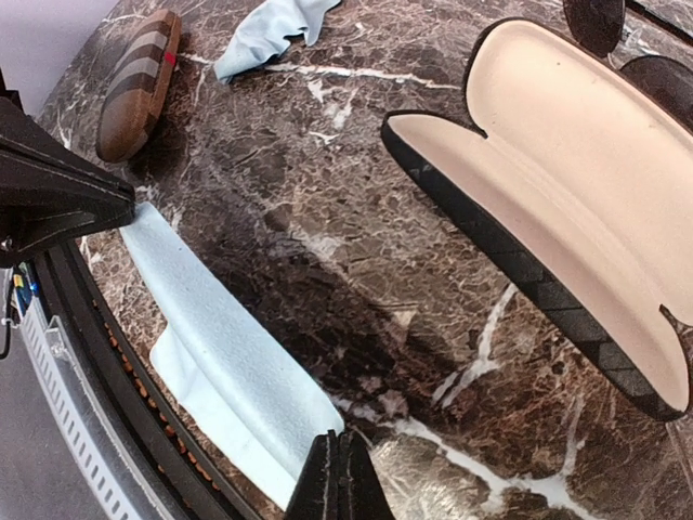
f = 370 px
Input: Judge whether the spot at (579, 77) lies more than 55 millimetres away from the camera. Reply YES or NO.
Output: YES.
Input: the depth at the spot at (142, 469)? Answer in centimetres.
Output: It's about 19.3 centimetres away.
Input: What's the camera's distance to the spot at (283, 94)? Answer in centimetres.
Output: That's 21.5 centimetres.
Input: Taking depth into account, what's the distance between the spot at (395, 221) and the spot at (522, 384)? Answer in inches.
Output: Around 3.7 inches, point to point.
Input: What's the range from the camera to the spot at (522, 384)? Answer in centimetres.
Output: It's 13.6 centimetres away.
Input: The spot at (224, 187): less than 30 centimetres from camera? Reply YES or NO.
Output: YES.
